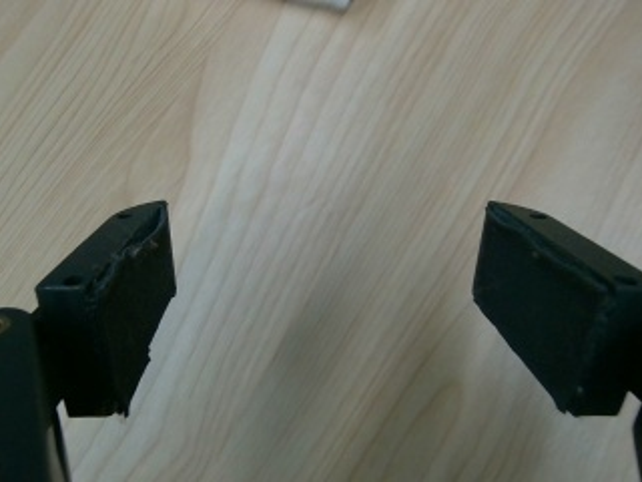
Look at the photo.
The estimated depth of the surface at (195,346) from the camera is 0.137 m.
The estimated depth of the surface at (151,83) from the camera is 0.172 m.
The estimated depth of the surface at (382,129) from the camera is 0.150 m.
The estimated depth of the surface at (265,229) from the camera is 0.145 m.
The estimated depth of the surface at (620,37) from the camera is 0.147 m.
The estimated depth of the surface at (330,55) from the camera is 0.163 m.
